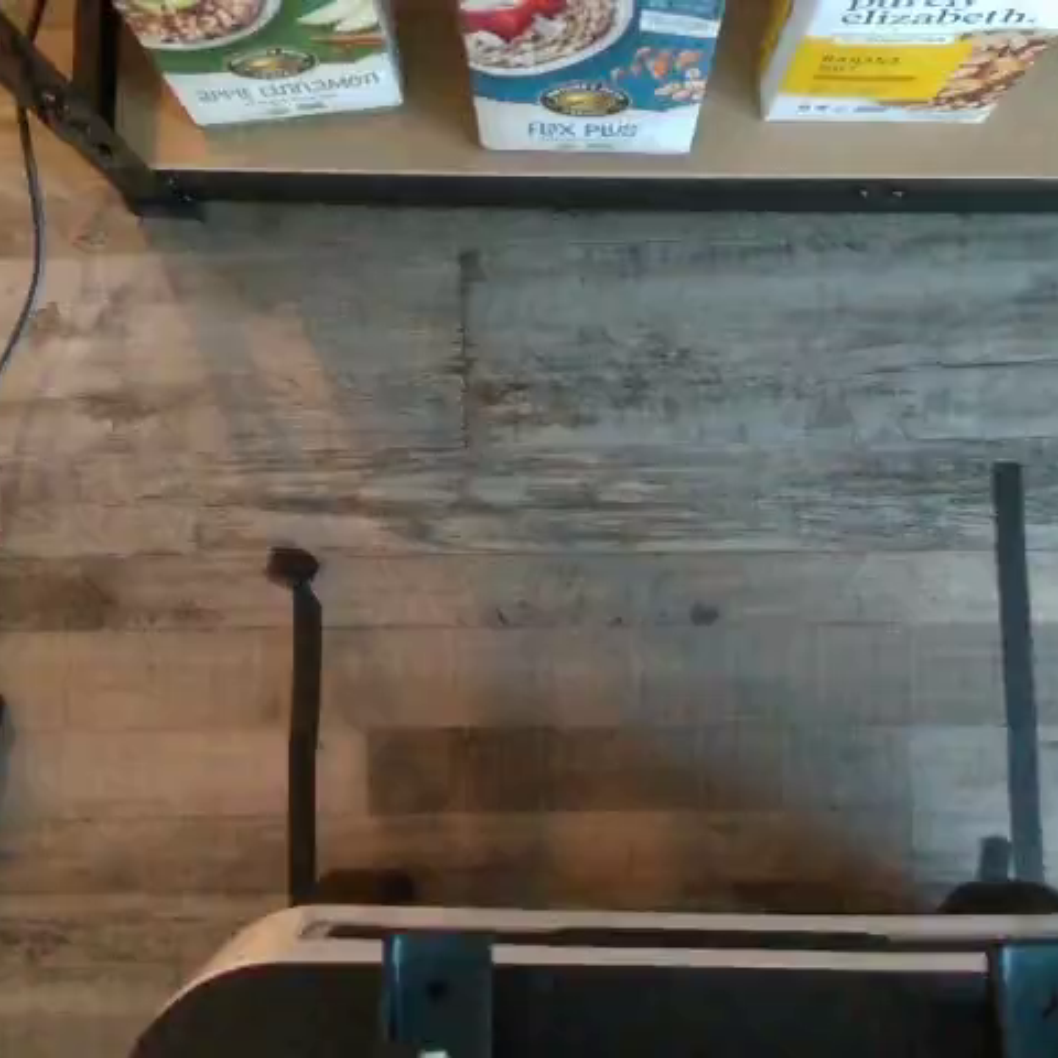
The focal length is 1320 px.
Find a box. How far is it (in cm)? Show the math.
Location: (845, 60)
Edge pixels: (763, 60), (1034, 60)
Apparent size = 1034 - 763 = 271 px
Physical size ~ 14.2 cm
Depth = focal length * physical size / apparent size = 1320 * 14.2 / 271 = 69.2 cm
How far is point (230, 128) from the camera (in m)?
0.799
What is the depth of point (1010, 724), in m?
0.851
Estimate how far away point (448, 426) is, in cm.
87.1
